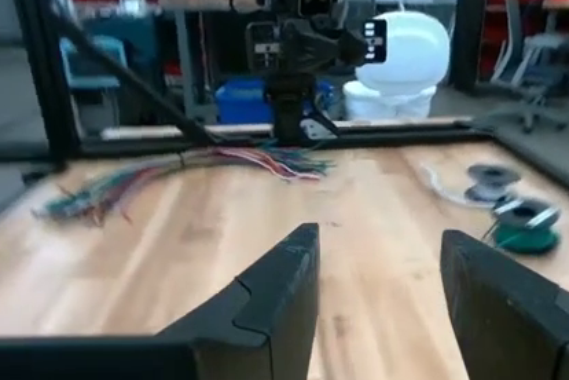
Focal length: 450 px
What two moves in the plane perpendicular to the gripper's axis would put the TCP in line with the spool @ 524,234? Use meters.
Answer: 0.17m to the right / 0.16m down
